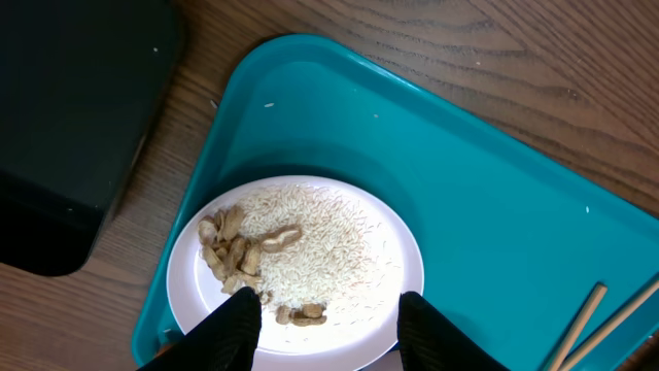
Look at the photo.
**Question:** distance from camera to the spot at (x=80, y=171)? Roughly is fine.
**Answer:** The camera is 219 mm from the spot at (x=80, y=171).

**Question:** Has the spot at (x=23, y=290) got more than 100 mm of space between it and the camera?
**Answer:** yes

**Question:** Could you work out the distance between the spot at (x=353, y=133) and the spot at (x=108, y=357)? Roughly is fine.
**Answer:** They're about 280 mm apart.

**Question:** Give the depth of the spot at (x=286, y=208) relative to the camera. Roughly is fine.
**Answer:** 227 mm.

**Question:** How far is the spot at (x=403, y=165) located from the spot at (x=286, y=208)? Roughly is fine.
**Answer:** I get 85 mm.

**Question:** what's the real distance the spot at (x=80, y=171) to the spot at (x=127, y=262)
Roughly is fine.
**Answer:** About 75 mm, straight-line.

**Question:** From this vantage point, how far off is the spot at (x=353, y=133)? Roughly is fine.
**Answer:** I'd say 222 mm.

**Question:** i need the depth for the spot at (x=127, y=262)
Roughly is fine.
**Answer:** Roughly 250 mm from the viewpoint.

